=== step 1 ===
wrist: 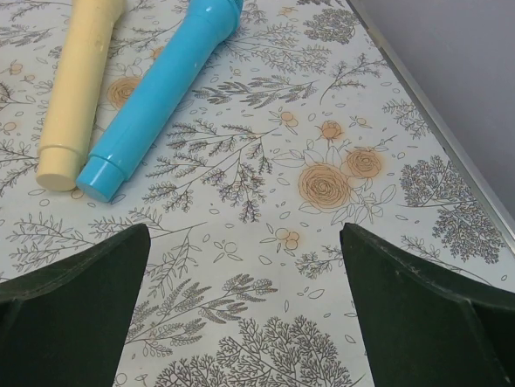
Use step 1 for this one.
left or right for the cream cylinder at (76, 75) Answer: Left.
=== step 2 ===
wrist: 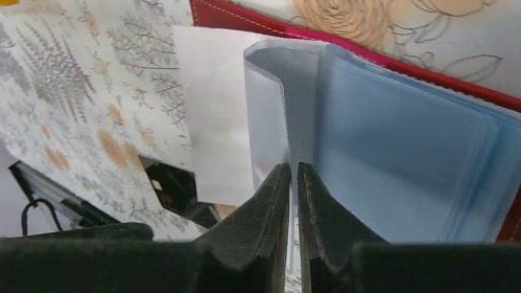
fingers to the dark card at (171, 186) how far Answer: 19.2cm.
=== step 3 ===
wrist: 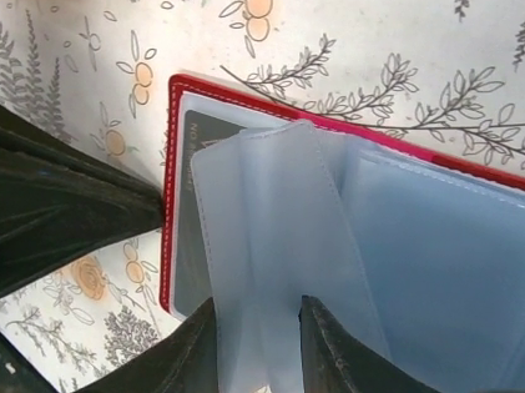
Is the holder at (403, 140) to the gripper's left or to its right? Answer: Right.
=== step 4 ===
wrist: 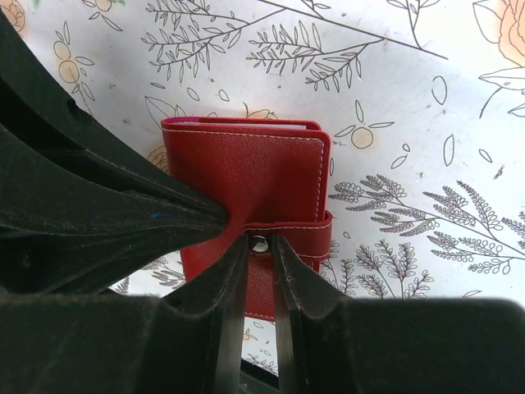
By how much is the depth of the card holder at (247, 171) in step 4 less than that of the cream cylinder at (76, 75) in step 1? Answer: 11.6cm.
